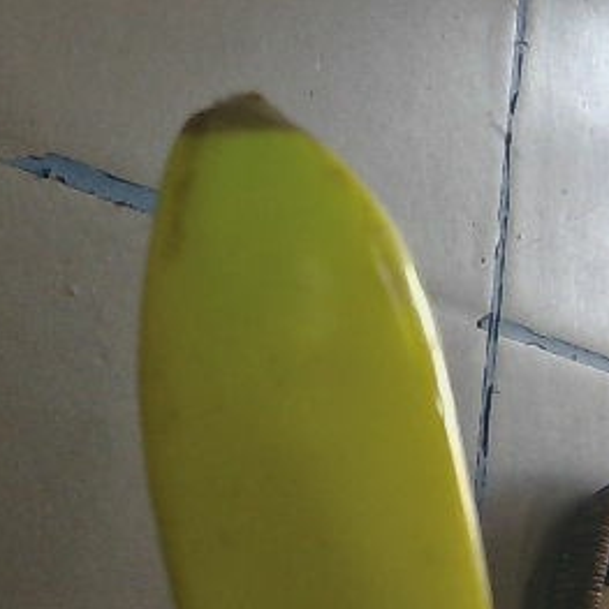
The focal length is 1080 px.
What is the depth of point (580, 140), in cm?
72.8
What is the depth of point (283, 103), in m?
0.483
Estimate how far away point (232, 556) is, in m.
0.133
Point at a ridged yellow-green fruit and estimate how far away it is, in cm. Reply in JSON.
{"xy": [297, 413], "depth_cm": 13.5}
